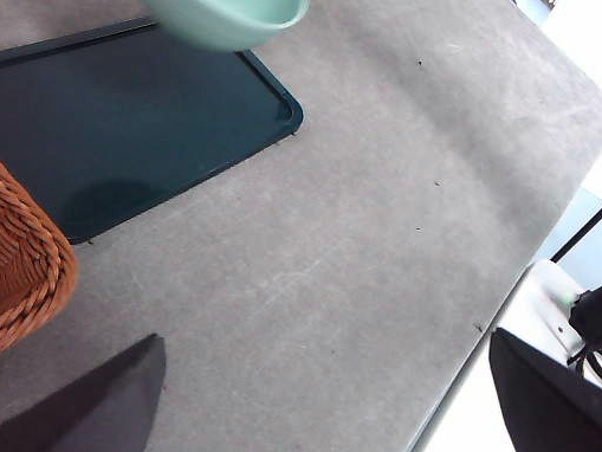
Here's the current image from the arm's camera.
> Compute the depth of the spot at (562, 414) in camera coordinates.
8.8 centimetres
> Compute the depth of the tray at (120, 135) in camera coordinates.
42.8 centimetres
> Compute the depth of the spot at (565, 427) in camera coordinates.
8.7 centimetres
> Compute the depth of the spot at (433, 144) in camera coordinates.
60.3 centimetres
